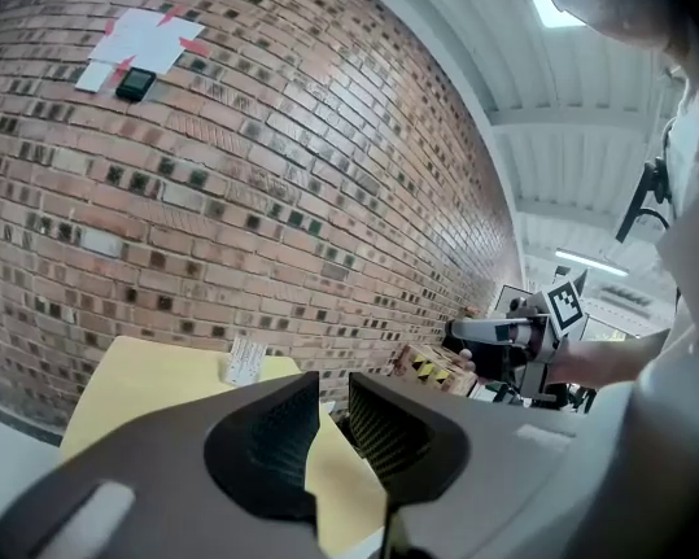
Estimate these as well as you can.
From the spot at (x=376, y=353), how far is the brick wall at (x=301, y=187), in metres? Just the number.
0.918
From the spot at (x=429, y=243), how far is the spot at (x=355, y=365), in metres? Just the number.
0.779
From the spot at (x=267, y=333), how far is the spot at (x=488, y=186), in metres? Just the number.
1.922
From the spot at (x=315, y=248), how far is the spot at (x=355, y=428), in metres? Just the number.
0.614
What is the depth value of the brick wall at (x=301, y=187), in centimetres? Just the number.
57.0
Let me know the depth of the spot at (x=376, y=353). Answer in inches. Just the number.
42.0
